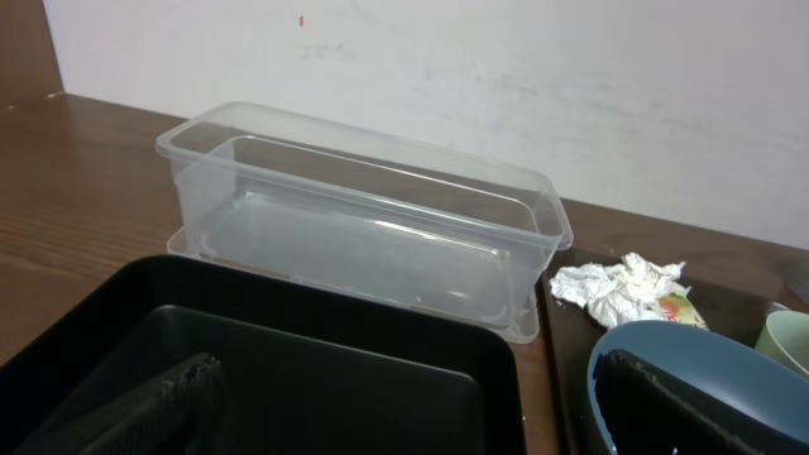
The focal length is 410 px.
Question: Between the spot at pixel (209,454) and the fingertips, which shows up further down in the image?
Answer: the spot at pixel (209,454)

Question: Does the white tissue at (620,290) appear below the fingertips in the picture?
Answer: no

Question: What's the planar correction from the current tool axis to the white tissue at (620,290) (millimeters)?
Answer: right 209 mm, down 160 mm

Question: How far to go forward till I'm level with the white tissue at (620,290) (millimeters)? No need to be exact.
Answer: around 265 mm

